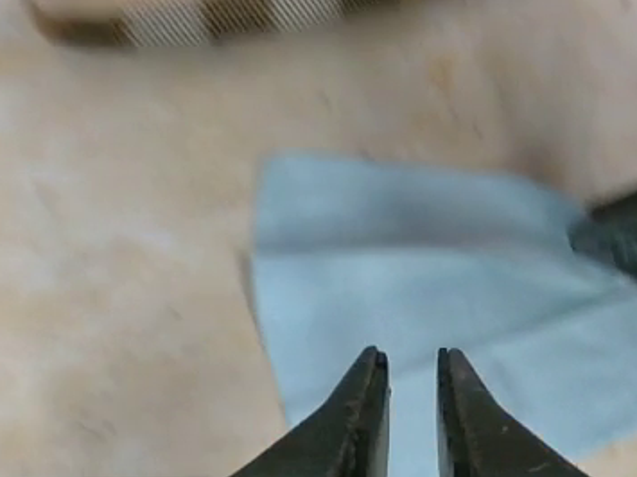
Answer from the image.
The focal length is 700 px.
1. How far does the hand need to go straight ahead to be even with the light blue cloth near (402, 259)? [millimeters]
Around 68 millimeters forward.
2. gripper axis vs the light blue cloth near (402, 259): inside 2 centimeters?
no
